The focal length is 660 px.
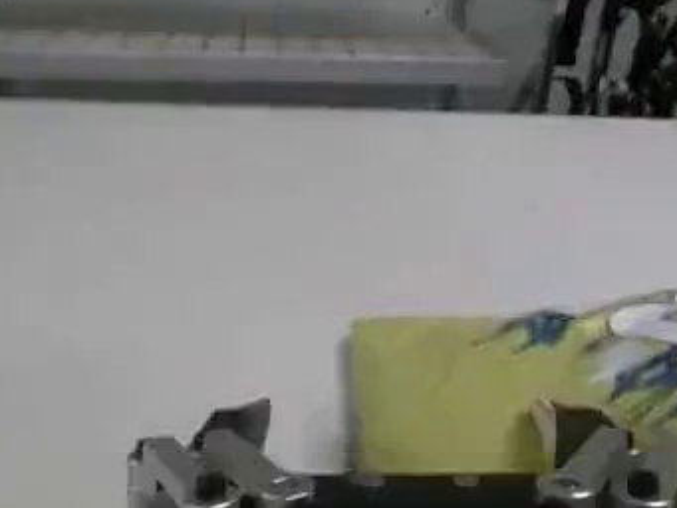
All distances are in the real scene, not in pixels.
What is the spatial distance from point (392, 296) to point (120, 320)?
0.420 feet

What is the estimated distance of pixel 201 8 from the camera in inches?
49.36

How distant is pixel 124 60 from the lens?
3.191ft

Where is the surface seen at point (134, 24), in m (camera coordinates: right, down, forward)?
(-0.346, -0.389, 1.126)

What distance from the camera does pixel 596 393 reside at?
257 millimetres

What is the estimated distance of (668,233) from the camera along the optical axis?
403mm

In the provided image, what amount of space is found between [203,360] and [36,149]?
0.275 m

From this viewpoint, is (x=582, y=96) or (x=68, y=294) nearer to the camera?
(x=68, y=294)

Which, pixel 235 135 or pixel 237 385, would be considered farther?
pixel 235 135

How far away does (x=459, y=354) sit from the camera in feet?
0.897

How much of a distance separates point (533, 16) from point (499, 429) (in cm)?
128.2

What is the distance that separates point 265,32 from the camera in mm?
1152

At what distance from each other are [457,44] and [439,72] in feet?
0.542

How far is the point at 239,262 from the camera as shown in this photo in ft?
1.146

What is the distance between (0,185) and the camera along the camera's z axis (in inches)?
16.51

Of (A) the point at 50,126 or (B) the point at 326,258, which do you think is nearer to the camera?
(B) the point at 326,258

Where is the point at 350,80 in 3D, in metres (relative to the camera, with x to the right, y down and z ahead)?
(0.020, -0.269, 1.018)
